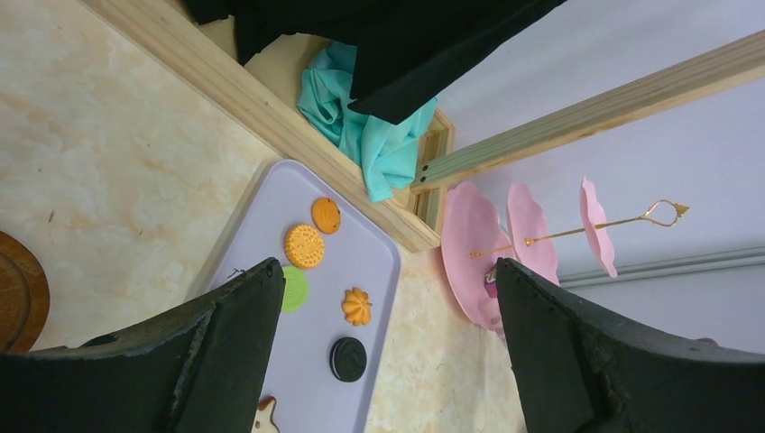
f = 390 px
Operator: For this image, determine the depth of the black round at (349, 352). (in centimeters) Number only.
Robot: 42.3
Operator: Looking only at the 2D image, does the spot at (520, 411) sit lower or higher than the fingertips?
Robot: lower
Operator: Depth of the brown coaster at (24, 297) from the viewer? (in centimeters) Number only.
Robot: 24.2
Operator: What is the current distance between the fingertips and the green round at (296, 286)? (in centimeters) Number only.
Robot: 27.0
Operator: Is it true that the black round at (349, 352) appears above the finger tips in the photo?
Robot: no
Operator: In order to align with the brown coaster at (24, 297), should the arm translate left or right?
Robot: left
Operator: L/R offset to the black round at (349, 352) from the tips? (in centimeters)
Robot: left 4.3
